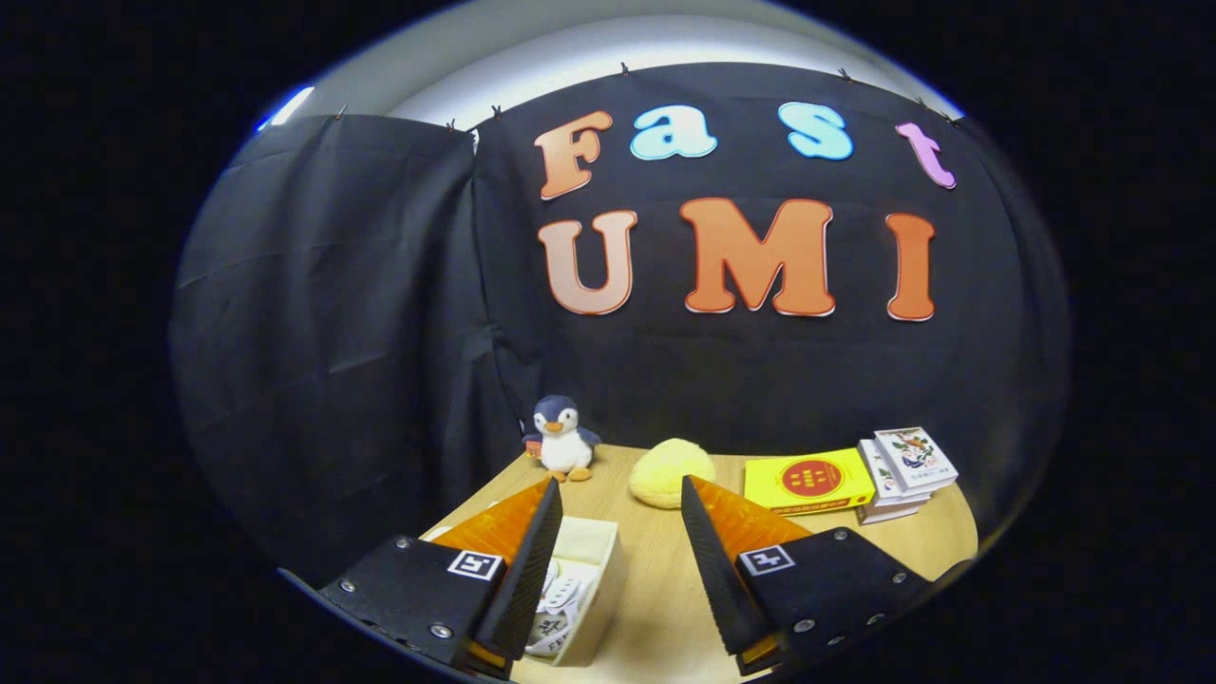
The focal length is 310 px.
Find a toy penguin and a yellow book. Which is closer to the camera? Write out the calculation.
Toy penguin: pixel (562, 439), depth: about 65.9 cm
Yellow book: pixel (807, 481), depth: about 48.1 cm
Depths: 48.1 < 65.9
Closer: yellow book
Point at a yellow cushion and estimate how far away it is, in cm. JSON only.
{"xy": [671, 471], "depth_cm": 53.4}
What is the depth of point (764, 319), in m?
0.68
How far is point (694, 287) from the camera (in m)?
0.72
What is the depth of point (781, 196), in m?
0.56
